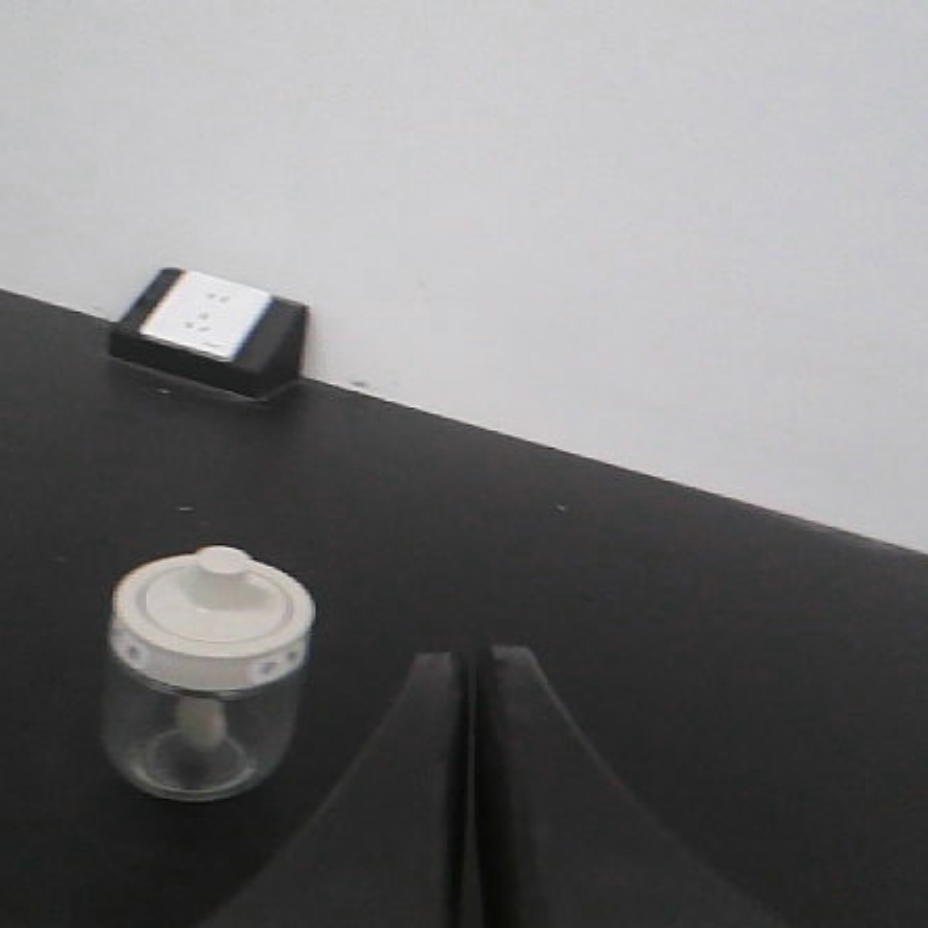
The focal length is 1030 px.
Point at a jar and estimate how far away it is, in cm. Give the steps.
Position in the image: (210, 625)
Opposite edges: (186, 798), (222, 546)
Span in pixels = √((222 − 186)² + (798 − 546)²) = 255 px
Actual span ≈ 10.5 cm
Distance from the camera = focal length × actual span / span in pixels = 1030 × 10.5 / 255 = 42.4 cm
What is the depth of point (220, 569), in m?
0.421
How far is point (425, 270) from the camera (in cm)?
90.4
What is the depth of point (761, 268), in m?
0.823
